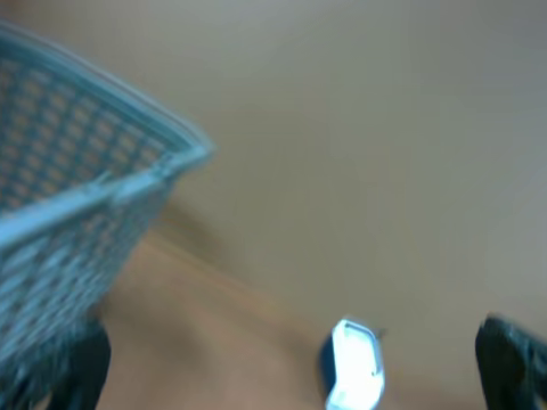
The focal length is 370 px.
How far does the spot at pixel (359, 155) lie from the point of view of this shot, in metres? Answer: 0.650m
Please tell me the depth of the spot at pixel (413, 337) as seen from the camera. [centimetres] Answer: 76.1cm
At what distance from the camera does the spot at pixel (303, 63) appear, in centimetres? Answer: 61.0cm
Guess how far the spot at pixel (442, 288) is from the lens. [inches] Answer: 28.3in
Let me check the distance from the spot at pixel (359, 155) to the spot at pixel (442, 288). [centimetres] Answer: 32.3cm
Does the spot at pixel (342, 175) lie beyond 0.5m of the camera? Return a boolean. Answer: True
